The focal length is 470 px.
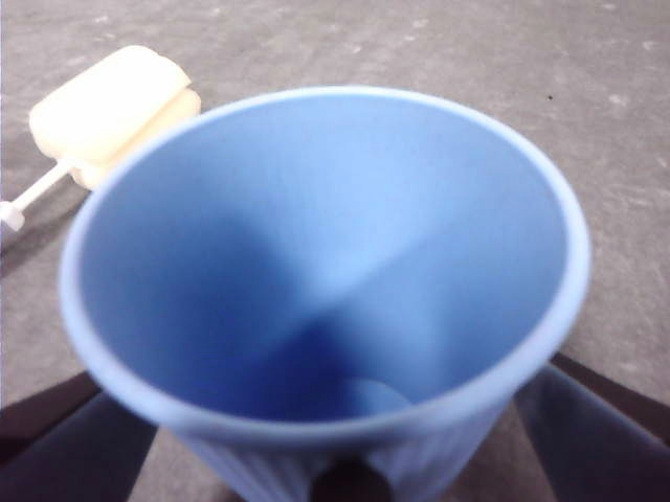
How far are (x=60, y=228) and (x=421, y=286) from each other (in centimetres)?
19.5

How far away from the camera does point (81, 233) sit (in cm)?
7.8

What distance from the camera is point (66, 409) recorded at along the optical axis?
0.085 meters

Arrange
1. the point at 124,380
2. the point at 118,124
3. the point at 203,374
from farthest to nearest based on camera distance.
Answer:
1. the point at 118,124
2. the point at 203,374
3. the point at 124,380

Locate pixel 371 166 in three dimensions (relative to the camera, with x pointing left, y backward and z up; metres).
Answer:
(-0.007, -0.117, 0.021)

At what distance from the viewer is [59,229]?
0.774 ft

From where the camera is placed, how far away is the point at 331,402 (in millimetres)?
158

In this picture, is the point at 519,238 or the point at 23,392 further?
the point at 23,392

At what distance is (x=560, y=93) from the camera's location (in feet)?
0.980

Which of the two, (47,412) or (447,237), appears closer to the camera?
(47,412)

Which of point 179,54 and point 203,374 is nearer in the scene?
point 203,374

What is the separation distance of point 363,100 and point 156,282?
2.34 inches

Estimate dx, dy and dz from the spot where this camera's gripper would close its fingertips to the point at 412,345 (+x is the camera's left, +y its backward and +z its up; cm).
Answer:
(-2.1, -0.9, -0.3)

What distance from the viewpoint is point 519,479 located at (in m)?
0.147

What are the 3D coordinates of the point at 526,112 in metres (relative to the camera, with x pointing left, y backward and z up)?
(-0.110, -0.286, 0.083)

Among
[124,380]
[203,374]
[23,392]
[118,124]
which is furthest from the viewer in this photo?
[118,124]

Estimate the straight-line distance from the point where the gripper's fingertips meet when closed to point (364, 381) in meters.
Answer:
0.034

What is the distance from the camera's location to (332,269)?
13.7cm

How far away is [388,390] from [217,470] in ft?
0.283

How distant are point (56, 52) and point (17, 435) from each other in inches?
15.79

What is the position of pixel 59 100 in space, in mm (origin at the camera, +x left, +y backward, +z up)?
(138, -230, 72)

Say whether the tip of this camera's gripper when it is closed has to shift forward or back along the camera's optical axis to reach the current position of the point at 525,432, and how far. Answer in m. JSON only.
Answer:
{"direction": "forward", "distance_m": 0.023}

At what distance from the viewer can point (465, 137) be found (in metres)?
0.099

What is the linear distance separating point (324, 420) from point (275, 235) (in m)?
0.068

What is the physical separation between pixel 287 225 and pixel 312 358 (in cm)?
5.0

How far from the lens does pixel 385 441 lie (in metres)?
0.057

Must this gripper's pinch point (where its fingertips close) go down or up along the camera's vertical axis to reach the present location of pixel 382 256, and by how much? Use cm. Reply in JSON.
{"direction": "up", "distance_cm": 2.4}
